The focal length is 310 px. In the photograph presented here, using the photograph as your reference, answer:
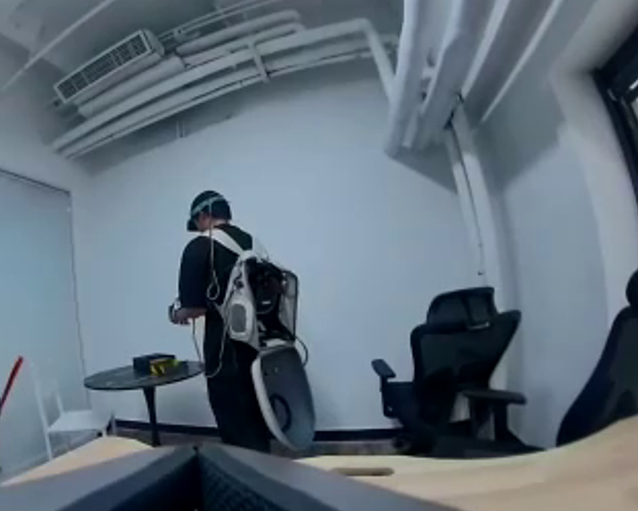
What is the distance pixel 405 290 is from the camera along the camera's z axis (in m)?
2.15

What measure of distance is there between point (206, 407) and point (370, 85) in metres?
2.80

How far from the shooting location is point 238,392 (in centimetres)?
122.5

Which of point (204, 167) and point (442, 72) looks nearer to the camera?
point (442, 72)

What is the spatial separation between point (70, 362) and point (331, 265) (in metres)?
2.24

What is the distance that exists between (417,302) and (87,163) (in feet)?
10.31

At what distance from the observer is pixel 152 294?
7.169ft

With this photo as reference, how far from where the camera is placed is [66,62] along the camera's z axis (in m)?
1.85

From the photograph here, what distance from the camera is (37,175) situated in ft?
6.04

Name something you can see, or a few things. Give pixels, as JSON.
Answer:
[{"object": "red knife", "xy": [11, 378]}]

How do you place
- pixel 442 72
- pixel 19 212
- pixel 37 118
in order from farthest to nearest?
pixel 37 118, pixel 19 212, pixel 442 72

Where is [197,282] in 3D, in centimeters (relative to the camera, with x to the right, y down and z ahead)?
(-50.1, 10.9, 123.8)

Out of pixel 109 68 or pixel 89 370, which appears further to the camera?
pixel 89 370

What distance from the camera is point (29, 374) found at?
4.781ft

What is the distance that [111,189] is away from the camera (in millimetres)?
2373

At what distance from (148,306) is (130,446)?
5.900ft

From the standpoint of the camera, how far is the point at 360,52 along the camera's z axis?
212.1 cm

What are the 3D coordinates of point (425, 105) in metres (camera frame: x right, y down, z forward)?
(0.632, -0.829, 1.782)
